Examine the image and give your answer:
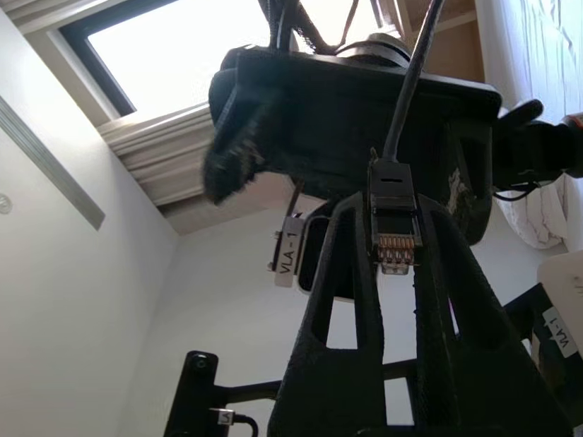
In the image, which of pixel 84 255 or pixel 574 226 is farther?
pixel 84 255

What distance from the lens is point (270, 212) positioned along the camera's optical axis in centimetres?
298.4

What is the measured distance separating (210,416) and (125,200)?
2568 mm

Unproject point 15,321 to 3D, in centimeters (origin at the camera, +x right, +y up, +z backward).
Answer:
(-105.4, -39.9, -190.6)

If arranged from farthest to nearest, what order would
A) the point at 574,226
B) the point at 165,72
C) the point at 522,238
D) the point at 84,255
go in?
1. the point at 165,72
2. the point at 84,255
3. the point at 522,238
4. the point at 574,226

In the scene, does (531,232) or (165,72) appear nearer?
(531,232)

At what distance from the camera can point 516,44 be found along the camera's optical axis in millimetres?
1744

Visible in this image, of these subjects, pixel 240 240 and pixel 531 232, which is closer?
pixel 531 232

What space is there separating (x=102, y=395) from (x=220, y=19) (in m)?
1.958

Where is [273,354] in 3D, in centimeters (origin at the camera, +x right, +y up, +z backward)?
(-7.5, -63.1, -213.6)

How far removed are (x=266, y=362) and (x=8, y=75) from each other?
1.751 m

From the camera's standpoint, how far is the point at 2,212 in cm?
200.3

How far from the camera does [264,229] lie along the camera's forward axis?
2.875 m

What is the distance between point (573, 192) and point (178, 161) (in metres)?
2.138

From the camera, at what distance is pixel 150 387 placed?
90.18 inches

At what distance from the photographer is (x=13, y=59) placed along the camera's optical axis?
231.6 cm

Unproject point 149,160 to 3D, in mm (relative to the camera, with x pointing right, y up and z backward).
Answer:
(-828, 343, -2855)

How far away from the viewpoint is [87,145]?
260.2 cm

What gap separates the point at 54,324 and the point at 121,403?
50.8 centimetres

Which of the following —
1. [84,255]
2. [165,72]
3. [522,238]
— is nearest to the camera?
[522,238]

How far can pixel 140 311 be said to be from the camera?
8.472 feet

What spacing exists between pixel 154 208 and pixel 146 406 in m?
1.245

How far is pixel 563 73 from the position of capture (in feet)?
4.485
